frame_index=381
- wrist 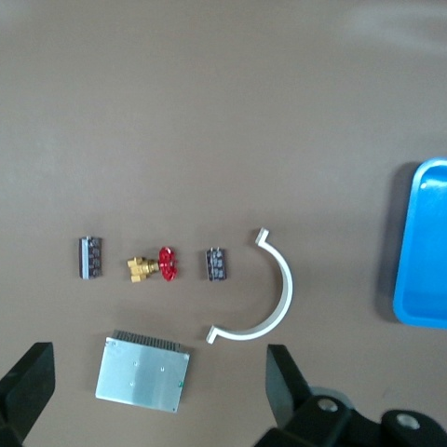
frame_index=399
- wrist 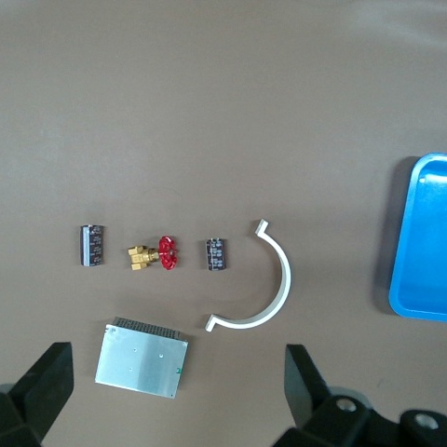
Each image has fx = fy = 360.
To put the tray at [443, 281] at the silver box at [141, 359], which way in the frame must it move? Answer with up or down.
down

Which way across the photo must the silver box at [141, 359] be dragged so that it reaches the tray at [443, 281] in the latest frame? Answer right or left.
right

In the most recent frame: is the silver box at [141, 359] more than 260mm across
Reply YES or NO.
NO

